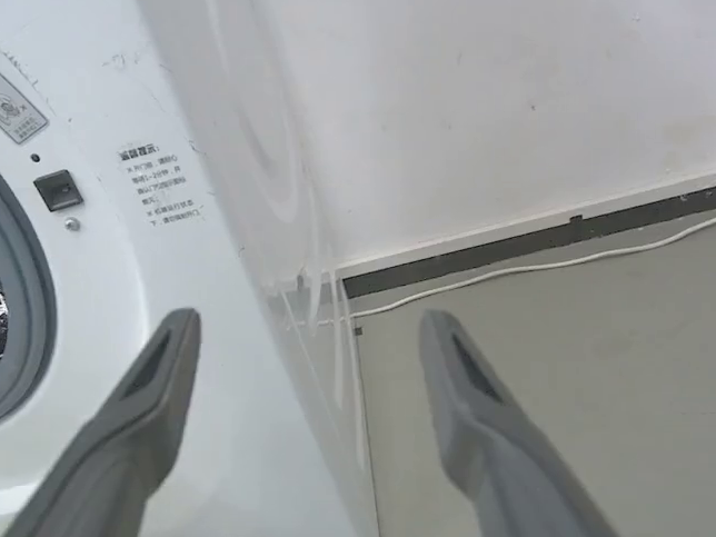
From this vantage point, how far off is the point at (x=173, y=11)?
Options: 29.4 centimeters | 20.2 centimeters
29.4 centimeters
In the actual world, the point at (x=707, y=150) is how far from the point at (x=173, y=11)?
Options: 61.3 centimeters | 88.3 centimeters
88.3 centimeters
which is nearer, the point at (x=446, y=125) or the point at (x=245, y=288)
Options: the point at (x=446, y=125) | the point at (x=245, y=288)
the point at (x=245, y=288)
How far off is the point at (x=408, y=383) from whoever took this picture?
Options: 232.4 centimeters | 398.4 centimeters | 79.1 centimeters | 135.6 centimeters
79.1 centimeters
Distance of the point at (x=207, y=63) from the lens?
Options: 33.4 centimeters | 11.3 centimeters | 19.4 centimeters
33.4 centimeters
